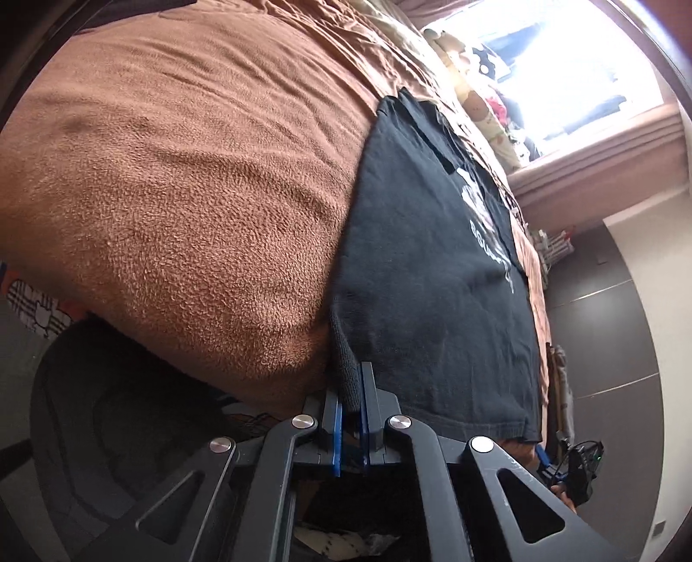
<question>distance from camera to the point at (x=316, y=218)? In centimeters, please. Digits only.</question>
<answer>13.7</answer>
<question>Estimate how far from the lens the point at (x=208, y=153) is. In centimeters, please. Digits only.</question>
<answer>9.6</answer>
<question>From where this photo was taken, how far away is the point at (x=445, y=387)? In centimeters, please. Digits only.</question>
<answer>16.8</answer>
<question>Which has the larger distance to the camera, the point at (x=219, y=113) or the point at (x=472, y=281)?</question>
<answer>point at (x=472, y=281)</answer>
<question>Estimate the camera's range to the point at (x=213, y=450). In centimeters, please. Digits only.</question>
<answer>6.2</answer>
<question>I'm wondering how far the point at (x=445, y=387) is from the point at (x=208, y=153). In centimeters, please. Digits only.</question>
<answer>19.5</answer>
